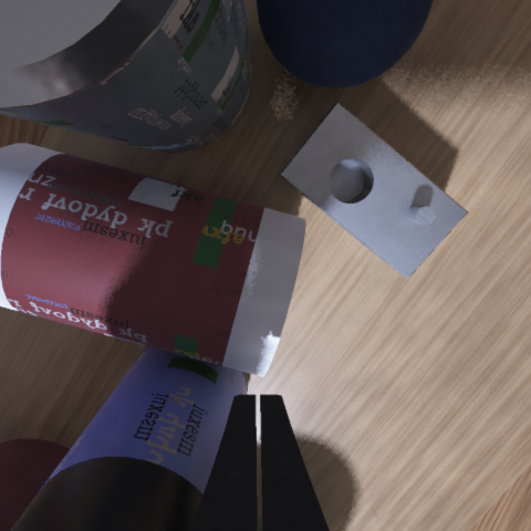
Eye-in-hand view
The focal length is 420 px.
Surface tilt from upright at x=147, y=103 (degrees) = 0
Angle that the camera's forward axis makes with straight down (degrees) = 12
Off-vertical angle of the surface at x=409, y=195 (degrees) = 90
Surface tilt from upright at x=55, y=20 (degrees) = 90
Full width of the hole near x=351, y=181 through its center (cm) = 1.6
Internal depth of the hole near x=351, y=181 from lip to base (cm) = 1.6
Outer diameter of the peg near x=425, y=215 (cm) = 0.6
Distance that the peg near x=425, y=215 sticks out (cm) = 0.9
